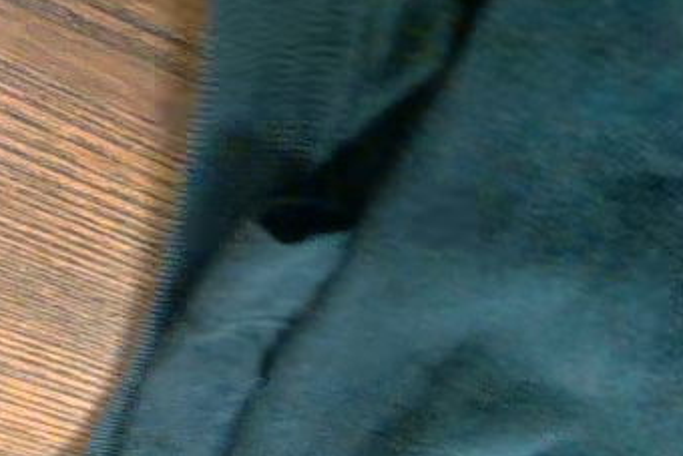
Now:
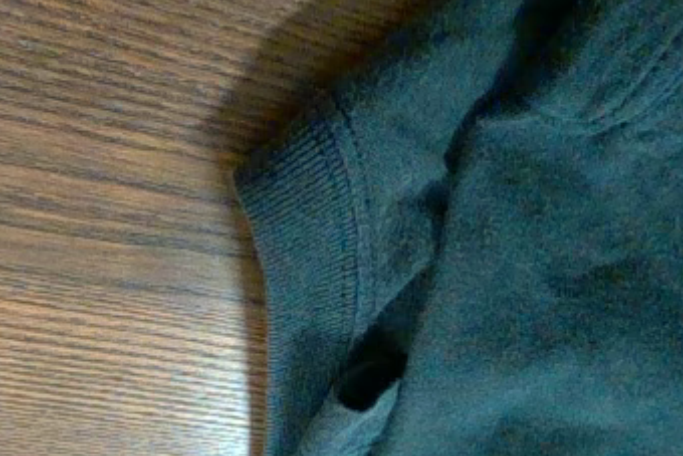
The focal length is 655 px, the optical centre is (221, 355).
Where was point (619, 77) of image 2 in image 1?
out of view
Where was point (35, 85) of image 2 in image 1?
out of view
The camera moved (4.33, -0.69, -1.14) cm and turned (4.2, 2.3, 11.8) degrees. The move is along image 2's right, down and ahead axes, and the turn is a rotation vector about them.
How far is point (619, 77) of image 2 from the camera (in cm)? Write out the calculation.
In image 1: out of view, so can't triangulate
Depth ~ 13.0 cm
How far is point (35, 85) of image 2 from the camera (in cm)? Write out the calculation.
In image 1: out of view, so can't triangulate
Depth ~ 11.7 cm
